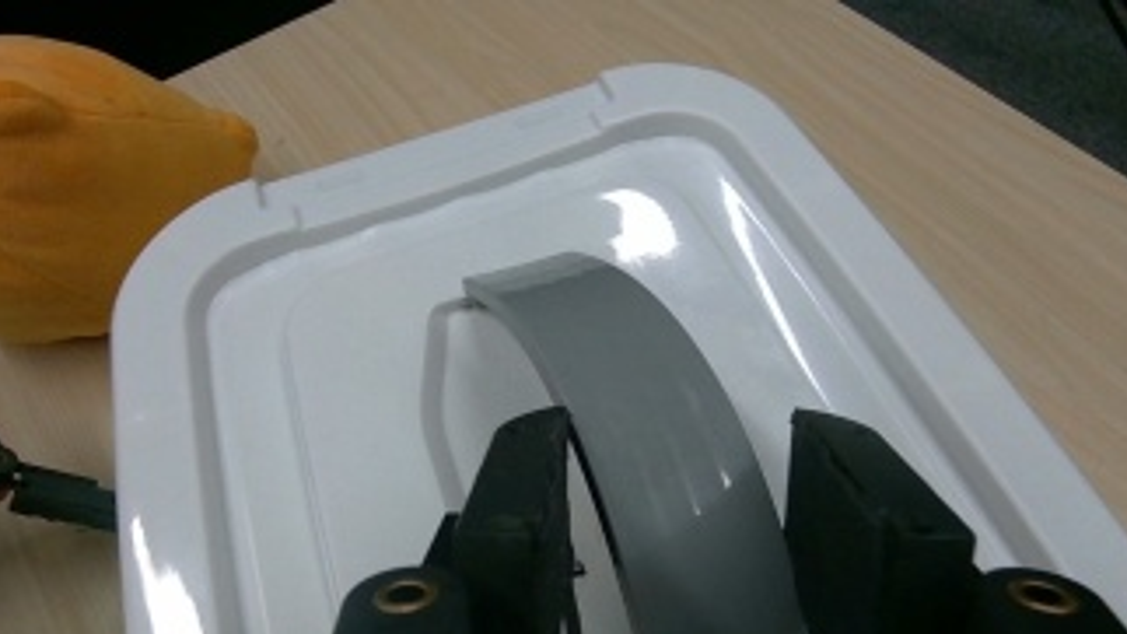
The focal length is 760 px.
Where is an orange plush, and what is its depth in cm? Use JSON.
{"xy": [47, 152], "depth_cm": 24.4}
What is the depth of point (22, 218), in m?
0.25
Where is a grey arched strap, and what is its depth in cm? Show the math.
Pixel: (691, 516)
Edges: (620, 566), (773, 505)
Span in the image = sqrt((773 - 620)**2 + (566 - 505)**2) = 165 px
Actual span ~ 2.2 cm
Distance = focal length * actual span / span in the image = 760 * 2.2 / 165 = 10.1 cm
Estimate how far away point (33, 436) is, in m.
0.31
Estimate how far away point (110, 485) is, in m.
0.30
